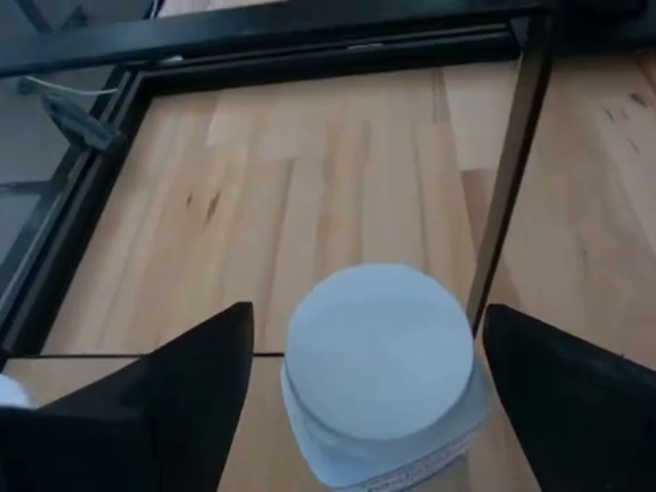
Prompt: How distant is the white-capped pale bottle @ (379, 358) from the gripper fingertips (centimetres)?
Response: Distance is 2.9 centimetres.

